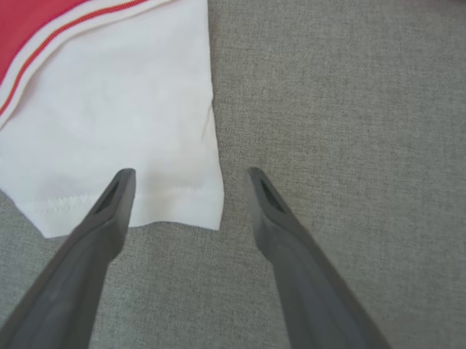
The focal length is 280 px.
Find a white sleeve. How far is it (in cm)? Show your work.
Location: (109, 114)
Opposite edges: (4, 124), (212, 107)
Span in pixels = sqrt((212 - 4)^2 + (124 - 107)^2) = 209 px
Physical span ≈ 10.5 cm
Distance from the camera = focal length * physical span / span in pixels = 280 * 10.5 / 209 = 14.1 cm
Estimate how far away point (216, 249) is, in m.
0.13
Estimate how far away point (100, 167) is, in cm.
13.3
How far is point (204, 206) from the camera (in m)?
0.13
